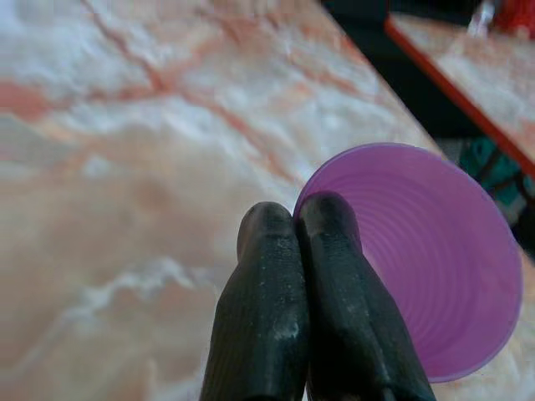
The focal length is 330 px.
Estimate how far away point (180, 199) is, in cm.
23.8
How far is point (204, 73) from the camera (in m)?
0.350
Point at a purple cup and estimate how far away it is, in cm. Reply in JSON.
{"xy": [439, 244], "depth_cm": 13.5}
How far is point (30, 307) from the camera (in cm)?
16.8
